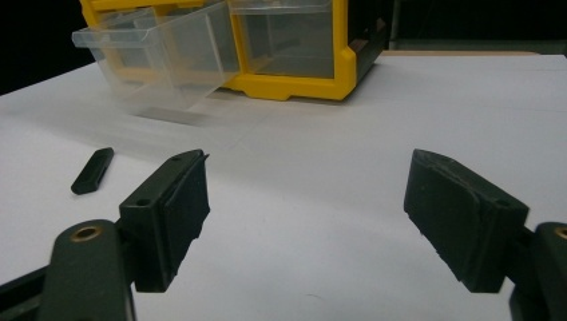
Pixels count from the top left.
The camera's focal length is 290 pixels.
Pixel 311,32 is 74 millimetres above the table.
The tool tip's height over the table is 69 millimetres.
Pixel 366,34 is 59 millimetres above the table.
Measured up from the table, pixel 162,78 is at 57 millimetres.
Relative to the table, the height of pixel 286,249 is 0 millimetres.
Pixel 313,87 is 22 millimetres above the table.
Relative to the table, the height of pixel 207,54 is 64 millimetres.
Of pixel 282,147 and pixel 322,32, pixel 282,147 is lower.
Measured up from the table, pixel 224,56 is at 54 millimetres.
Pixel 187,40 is 83 millimetres above the table.
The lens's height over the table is 140 millimetres.
